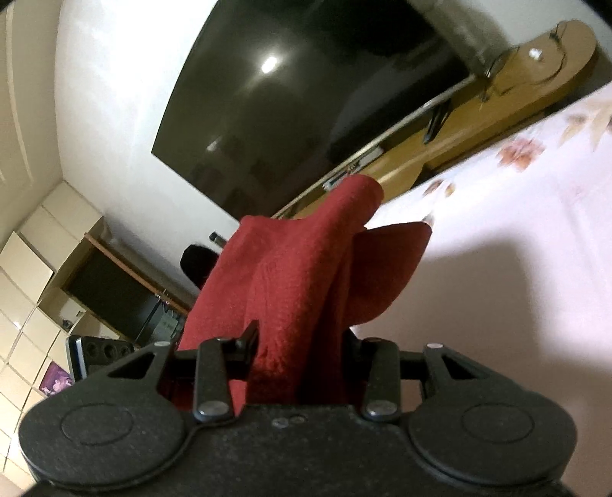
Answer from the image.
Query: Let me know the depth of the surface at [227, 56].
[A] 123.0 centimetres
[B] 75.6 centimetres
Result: [B]
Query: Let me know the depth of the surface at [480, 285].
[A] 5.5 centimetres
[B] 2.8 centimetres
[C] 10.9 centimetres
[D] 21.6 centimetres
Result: [D]
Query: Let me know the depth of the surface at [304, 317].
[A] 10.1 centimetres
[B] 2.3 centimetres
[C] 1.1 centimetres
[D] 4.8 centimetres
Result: [A]
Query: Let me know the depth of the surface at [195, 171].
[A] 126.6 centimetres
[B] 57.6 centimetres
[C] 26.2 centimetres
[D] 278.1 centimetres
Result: [A]
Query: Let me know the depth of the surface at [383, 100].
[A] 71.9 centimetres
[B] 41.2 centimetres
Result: [A]
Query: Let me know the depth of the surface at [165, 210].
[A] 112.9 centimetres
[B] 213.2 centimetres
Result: [B]
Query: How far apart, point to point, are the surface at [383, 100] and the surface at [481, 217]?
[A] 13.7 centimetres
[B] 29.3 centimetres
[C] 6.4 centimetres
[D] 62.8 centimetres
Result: [D]
